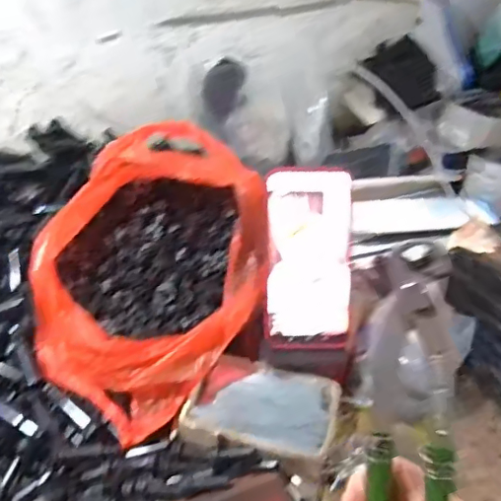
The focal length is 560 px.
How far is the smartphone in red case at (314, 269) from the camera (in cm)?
51.1
